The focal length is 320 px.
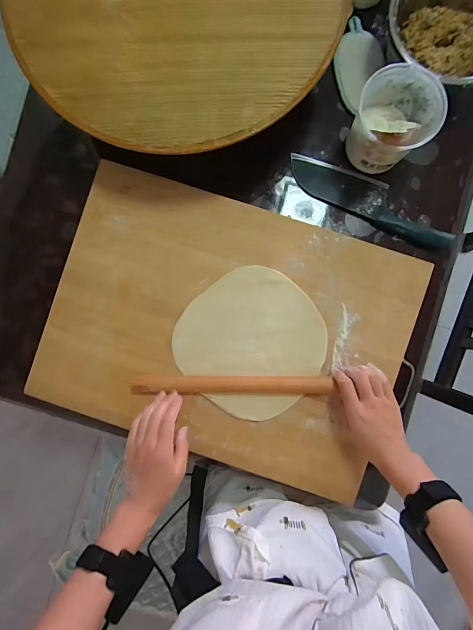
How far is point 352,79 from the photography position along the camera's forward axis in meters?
0.540

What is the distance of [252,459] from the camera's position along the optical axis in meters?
0.524

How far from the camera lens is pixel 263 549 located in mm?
400

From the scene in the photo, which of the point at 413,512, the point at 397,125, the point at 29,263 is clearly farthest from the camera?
the point at 29,263

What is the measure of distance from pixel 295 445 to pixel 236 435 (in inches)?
3.81

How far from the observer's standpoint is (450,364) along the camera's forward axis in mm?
767

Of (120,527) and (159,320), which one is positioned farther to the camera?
(159,320)

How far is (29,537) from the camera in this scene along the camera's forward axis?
1507 millimetres

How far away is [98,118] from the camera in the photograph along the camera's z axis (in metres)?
0.420

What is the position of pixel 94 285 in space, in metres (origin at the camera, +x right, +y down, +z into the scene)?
(-0.234, -0.048, 0.526)

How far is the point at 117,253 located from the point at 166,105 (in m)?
0.230

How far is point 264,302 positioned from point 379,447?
0.262 metres

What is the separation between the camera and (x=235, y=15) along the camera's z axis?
403 mm

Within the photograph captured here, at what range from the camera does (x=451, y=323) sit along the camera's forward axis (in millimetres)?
799

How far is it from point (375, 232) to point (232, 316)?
0.282m

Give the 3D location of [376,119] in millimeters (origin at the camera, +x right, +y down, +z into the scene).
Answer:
(220, -306, 502)

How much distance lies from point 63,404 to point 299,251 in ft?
1.493

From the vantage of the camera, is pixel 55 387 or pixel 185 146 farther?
pixel 55 387

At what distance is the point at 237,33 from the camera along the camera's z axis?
40.7cm

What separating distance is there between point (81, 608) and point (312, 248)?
532 millimetres

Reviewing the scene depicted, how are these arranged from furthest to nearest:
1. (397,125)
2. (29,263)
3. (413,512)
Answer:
(29,263) > (397,125) > (413,512)

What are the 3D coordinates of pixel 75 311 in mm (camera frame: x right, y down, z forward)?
(-264, -6, 525)
